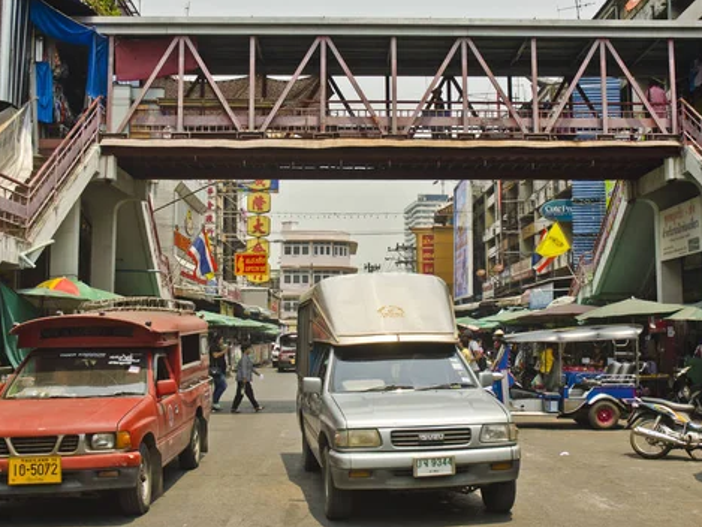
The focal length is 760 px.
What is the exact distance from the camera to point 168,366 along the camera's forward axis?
9.56 metres

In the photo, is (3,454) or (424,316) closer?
(3,454)

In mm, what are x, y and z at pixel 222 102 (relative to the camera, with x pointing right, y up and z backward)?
(-3550, 4439, -21027)

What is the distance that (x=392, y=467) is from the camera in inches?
280

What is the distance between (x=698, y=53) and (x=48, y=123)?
20.1 metres

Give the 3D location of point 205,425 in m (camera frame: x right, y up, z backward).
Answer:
(-2.30, -2.57, -12.06)

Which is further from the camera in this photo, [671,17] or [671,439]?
[671,17]

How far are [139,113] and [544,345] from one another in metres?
14.4

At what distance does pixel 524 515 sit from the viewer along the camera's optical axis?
7.76 meters

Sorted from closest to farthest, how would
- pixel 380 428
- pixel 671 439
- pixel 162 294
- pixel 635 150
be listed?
1. pixel 380 428
2. pixel 671 439
3. pixel 635 150
4. pixel 162 294

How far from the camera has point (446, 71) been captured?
923 inches

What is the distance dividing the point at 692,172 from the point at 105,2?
67.3ft

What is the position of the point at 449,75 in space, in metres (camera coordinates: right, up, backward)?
(3.02, 5.74, -23.25)

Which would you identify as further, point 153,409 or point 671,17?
point 671,17

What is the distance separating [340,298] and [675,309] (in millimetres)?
12949

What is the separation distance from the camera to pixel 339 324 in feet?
30.0

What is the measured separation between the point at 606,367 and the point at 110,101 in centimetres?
1527

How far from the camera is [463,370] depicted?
8.78m

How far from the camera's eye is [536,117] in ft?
69.5

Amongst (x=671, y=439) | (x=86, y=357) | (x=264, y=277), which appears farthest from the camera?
(x=264, y=277)

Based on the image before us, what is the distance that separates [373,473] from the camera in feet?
23.4

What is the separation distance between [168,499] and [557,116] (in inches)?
630

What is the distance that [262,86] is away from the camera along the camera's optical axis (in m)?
24.0
